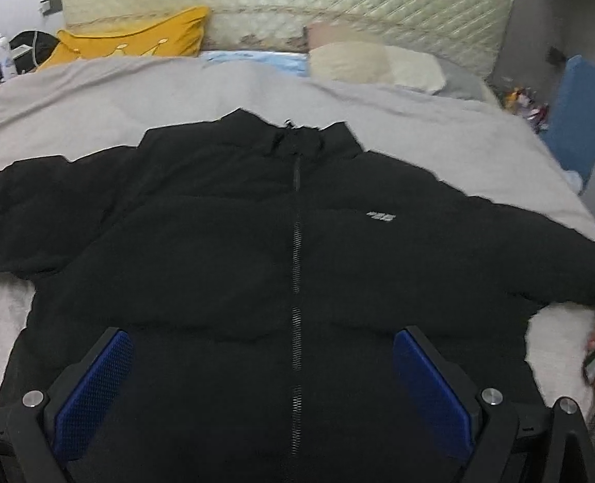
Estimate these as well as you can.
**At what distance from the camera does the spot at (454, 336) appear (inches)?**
Roughly 11.4 in

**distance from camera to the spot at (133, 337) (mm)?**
Roughly 254 mm

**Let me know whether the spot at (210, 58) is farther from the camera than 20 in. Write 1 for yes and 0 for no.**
1

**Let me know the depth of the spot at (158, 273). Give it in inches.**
Roughly 11.4 in

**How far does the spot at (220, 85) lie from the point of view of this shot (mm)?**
Roughly 631 mm

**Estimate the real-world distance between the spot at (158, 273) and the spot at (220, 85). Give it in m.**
Roughly 0.513 m

